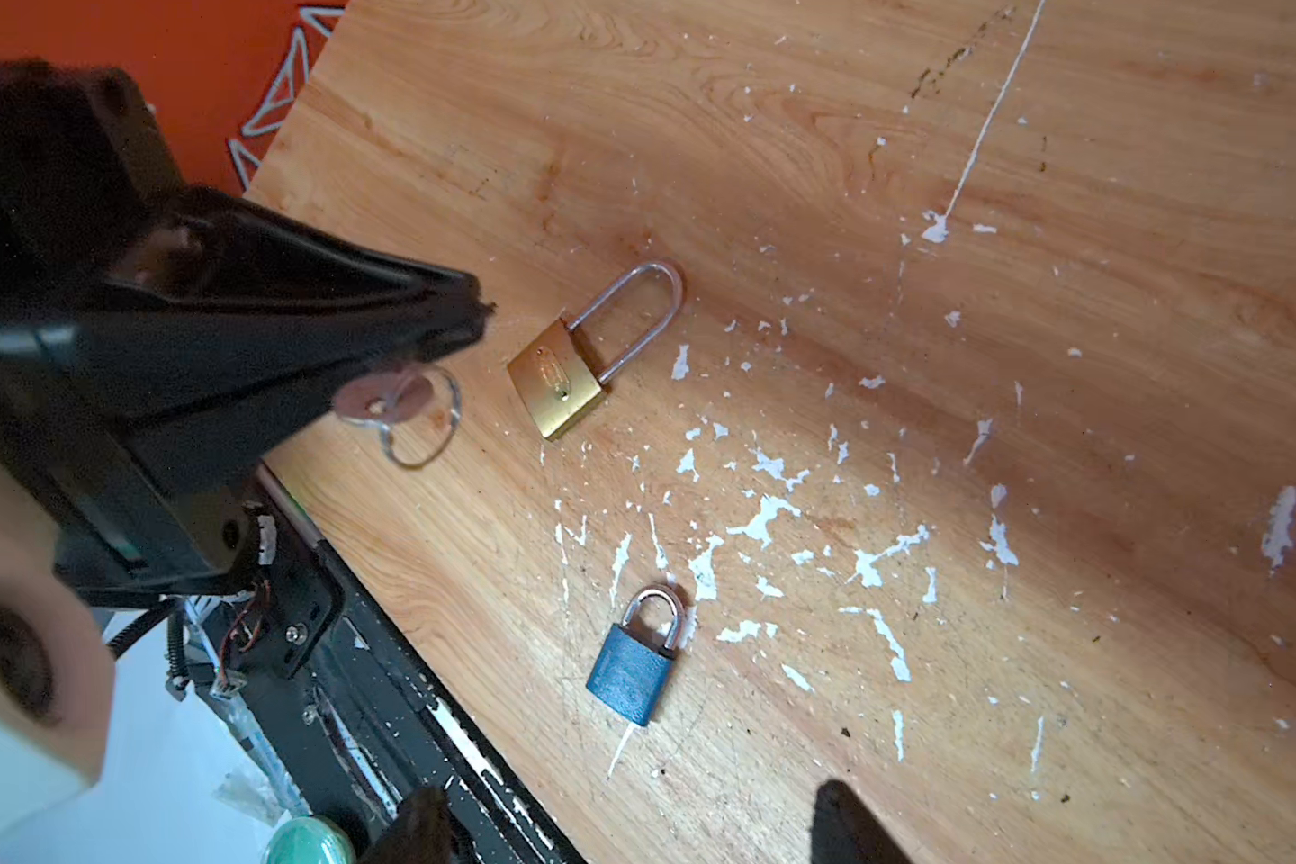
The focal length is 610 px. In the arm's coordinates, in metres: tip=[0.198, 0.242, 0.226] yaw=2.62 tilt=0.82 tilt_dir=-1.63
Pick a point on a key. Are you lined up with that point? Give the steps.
Key: at (387, 398)
Spot straight below the gripper: (825, 691)
Offset right in the picture ≈ -0.070 m
Offset up in the picture ≈ 0.079 m
Picture right, in the arm's axes = (cos(yaw), sin(yaw)) = (cos(2.62), sin(2.62)) = (-0.867, 0.498)
Picture up, in the arm's axes = (-sin(yaw), cos(yaw)) = (-0.498, -0.867)
Move = offset right · picture right + offset up · picture up = -0.070 · (-0.867, 0.498) + 0.079 · (-0.498, -0.867) = (0.021, -0.103) m
New position = tip + move = (0.198, 0.242) + (0.021, -0.103) = (0.219, 0.139) m
Length of the move = √(0.021² + (-0.103)²) = 0.105 m
Lined up (within 0.02 m)? 0.105 ≥ 0.02, so no
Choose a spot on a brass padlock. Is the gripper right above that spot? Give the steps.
Brass padlock: at (558, 382)
Spot straight below the gripper: (825, 691)
Offset right in the picture ≈ -0.136 m
Offset up in the picture ≈ 0.160 m
Picture right, in the arm's axes = (cos(yaw), sin(yaw)) = (cos(2.62), sin(2.62)) = (-0.867, 0.498)
Picture up, in the arm's axes = (-sin(yaw), cos(yaw)) = (-0.498, -0.867)
Move = offset right · picture right + offset up · picture up = -0.136 · (-0.867, 0.498) + 0.160 · (-0.498, -0.867) = (0.038, -0.206) m
New position = tip + move = (0.198, 0.242) + (0.038, -0.206) = (0.236, 0.036) m
Length of the move = √(0.038² + (-0.206)²) = 0.209 m
Lined up (within 0.02 m)? 0.209 ≥ 0.02, so no
